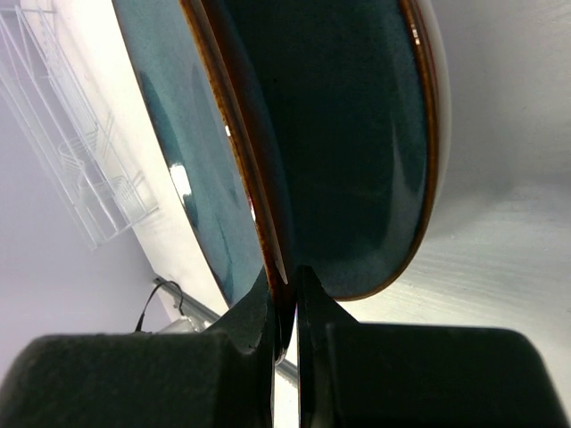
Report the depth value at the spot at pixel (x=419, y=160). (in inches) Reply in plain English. The distance between the lens and the spot at pixel (x=419, y=160) is 4.9 in.
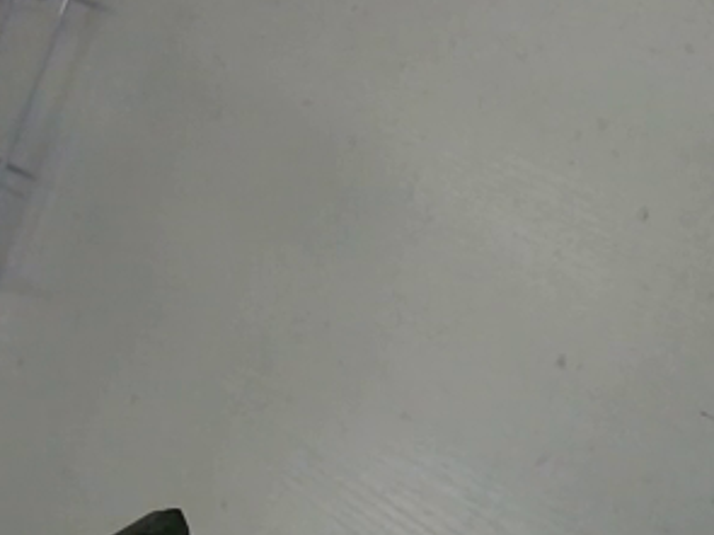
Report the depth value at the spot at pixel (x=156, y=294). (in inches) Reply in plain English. The distance between the lens and the spot at pixel (x=156, y=294) is 19.0 in.
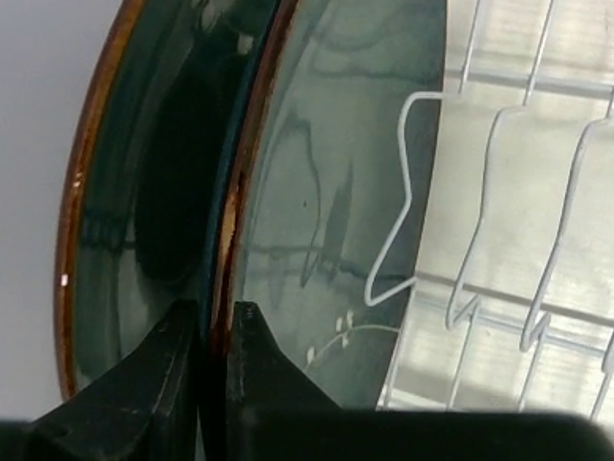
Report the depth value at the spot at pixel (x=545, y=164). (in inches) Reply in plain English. The distance between the lens and the spot at pixel (x=545, y=164) is 11.5 in.
